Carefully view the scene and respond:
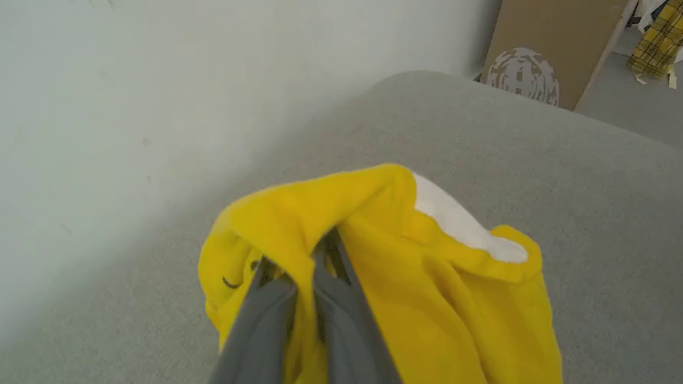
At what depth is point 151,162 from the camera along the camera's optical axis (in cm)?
44.0

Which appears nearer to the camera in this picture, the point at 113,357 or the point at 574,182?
the point at 113,357

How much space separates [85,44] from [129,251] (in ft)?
0.86

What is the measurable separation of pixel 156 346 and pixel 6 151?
0.727ft

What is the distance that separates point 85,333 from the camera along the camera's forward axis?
332 millimetres

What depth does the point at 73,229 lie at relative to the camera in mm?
403

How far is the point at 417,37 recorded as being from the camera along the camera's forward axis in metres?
0.79

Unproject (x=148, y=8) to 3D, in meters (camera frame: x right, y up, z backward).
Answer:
(-0.190, 0.181, -0.352)

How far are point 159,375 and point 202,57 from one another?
1.082 feet

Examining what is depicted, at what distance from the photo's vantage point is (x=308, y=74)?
58.5 cm

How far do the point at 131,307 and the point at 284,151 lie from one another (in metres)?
0.24

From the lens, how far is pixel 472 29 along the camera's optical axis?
3.199 ft

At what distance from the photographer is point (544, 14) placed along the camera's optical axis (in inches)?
32.78

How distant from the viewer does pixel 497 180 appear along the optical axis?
0.41m

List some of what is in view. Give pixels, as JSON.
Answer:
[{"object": "garment", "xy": [442, 309]}]

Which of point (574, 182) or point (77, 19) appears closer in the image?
point (77, 19)

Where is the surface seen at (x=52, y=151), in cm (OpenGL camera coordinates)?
(-28.2, 3.9, -34.8)

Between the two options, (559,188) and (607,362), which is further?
(559,188)
